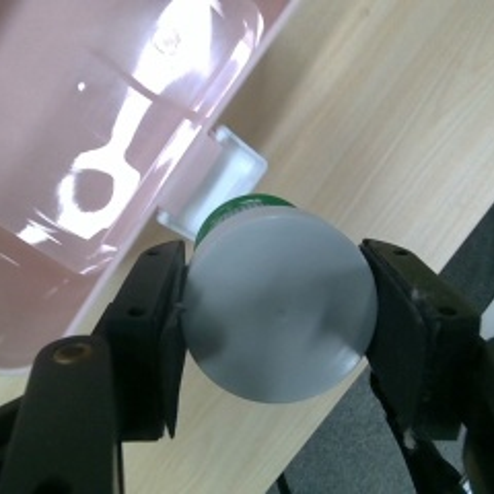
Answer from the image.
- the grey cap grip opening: 4.0 centimetres
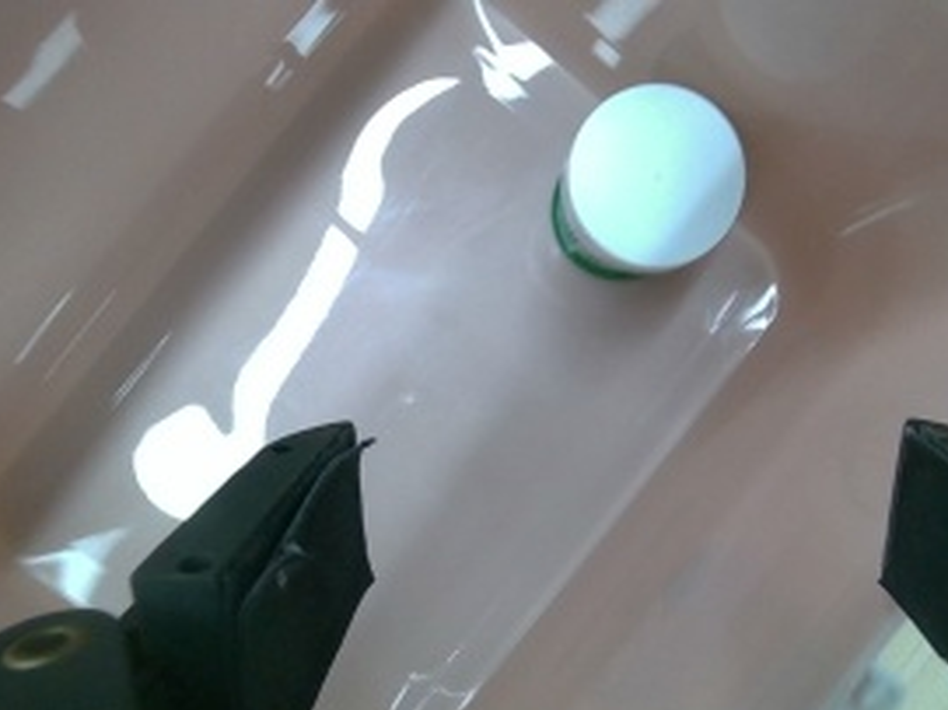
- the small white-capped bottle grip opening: 4.2 centimetres
